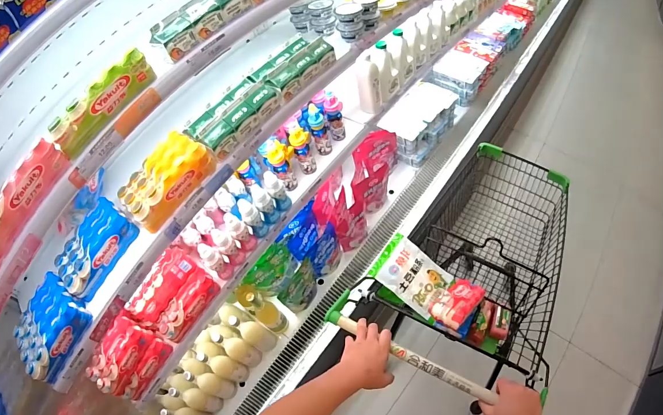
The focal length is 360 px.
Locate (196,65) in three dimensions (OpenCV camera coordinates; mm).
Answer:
(-271, -296, 647)

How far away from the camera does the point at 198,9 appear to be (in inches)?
24.38

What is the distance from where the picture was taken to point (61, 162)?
0.506 m

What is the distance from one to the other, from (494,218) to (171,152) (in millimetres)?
1261

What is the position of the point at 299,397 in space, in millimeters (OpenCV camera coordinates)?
(-49, 271, 462)

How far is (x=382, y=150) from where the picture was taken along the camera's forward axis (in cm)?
154.8

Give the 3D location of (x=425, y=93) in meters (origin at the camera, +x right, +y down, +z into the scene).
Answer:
(0.437, -0.552, 1.604)

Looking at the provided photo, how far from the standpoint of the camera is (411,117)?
4.975 feet

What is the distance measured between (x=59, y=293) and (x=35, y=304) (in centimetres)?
10.5

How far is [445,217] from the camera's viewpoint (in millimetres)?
1557

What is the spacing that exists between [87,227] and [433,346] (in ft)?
5.418

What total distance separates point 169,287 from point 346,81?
912 mm

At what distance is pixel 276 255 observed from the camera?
1.293 meters

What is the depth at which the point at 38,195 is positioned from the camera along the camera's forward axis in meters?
0.481

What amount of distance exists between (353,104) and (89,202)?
3.214 feet

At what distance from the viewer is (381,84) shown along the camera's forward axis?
128.3cm

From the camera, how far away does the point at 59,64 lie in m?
0.735

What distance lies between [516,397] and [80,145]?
96.0 cm
